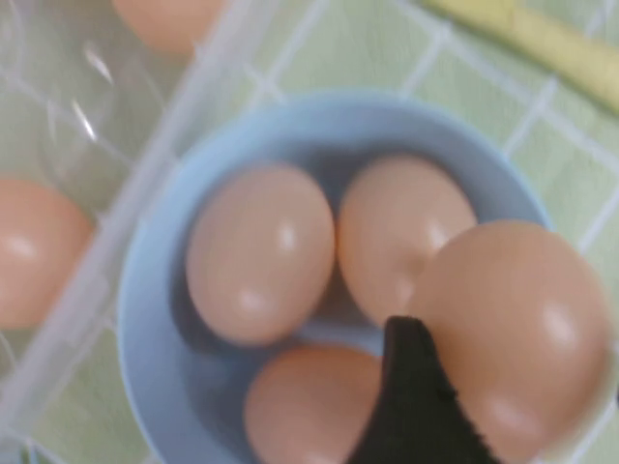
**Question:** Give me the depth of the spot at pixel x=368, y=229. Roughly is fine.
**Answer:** 17cm

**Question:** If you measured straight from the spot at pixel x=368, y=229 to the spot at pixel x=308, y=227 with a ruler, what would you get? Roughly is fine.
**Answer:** 2cm

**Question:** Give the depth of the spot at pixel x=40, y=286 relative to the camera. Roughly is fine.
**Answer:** 17cm

